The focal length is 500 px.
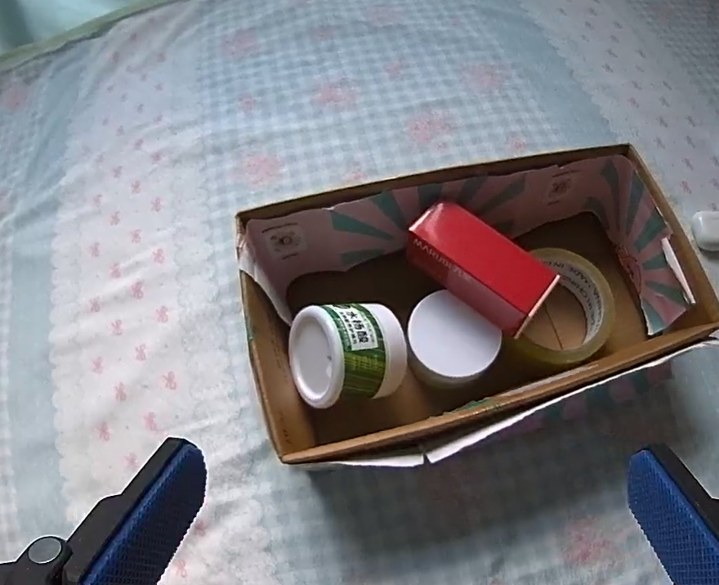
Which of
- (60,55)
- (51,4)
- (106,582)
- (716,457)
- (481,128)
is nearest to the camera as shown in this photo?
(106,582)

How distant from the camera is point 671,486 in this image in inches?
3.24

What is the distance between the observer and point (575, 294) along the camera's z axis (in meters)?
0.405

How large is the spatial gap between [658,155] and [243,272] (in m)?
0.445

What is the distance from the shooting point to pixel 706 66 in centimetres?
52.5

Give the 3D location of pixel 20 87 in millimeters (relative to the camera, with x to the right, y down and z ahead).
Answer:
(-513, -301, 576)

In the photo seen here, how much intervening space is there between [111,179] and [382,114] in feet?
0.984

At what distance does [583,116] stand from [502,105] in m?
0.092

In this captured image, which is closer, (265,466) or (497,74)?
(265,466)

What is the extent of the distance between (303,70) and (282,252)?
0.265 meters

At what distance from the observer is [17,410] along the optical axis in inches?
15.43

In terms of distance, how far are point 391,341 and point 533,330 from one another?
5.38 inches

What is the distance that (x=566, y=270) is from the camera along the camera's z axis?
0.389 m

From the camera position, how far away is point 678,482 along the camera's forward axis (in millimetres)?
82

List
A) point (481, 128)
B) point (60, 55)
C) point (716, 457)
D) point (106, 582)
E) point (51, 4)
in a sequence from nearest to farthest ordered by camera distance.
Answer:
point (106, 582) → point (716, 457) → point (481, 128) → point (60, 55) → point (51, 4)

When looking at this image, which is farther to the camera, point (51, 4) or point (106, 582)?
point (51, 4)

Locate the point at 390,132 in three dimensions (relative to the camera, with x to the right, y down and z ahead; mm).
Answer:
(29, -161, 489)

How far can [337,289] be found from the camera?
1.368 ft

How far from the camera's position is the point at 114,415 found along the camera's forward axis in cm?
38.6

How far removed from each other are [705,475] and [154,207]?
1.862 feet

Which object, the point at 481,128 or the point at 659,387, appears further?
the point at 481,128

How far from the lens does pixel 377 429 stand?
36.9 centimetres

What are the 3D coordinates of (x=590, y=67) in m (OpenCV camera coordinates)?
(0.273, -0.278, 0.522)
